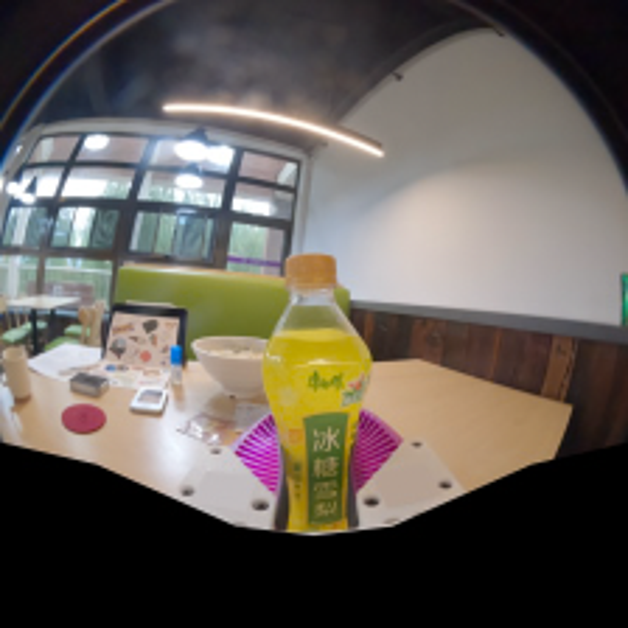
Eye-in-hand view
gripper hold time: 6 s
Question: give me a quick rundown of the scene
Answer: A gripper with magenta ribbed fingers is at a light wood table holding a yellow drink with an orange cap. A white bowl, a dark red round mat and some small items sit on the table to the left. Behind it are a green bench seat, large windows and a white wall with wood paneling below.

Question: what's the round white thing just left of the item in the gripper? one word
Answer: Bowl

Question: Work out how far the white bowl near (231,360) is from the camera's viewpoint. Report lengths in m.
Answer: 0.37

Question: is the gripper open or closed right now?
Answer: It's closed around the item between its fingers.

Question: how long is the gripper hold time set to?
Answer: The gripper hold time is 6 s.

Question: Could you tell me how far apart the bottle near (318,393) and the table near (463,407) really are in m?
Answer: 0.49

Question: i need the depth for the table near (463,407)
Report lengths in m.
Answer: 0.42

